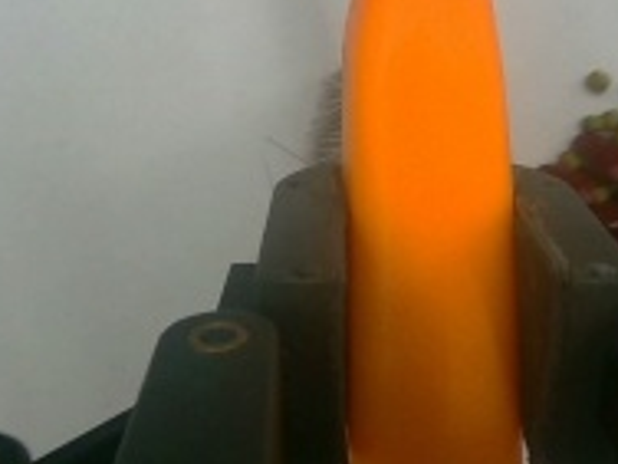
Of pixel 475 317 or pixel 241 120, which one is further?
pixel 241 120

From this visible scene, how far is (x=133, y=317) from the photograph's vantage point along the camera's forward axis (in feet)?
0.520

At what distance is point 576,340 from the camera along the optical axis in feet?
0.246

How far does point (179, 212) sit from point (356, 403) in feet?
0.284

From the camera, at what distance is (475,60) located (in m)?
0.083

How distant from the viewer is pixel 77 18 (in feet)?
0.577

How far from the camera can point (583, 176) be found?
0.497 feet

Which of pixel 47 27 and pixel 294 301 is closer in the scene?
pixel 294 301

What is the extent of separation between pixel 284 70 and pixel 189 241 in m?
0.045

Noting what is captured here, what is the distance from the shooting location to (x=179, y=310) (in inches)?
6.20

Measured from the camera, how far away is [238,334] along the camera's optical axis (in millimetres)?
75

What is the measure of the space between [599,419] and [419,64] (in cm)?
4.5

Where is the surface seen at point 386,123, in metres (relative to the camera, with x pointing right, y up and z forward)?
(0.009, 0.013, 0.082)

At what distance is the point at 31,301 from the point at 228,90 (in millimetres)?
64

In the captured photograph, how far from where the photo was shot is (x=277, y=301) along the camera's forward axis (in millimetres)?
78

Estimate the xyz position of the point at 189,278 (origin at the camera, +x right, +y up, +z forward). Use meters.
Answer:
(-0.026, -0.010, 0.159)

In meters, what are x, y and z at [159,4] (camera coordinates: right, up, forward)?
(-0.035, 0.054, 0.174)

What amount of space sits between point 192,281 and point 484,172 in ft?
0.290

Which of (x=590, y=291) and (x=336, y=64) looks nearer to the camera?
(x=590, y=291)

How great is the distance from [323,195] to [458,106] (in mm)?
23

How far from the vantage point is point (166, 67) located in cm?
17.1
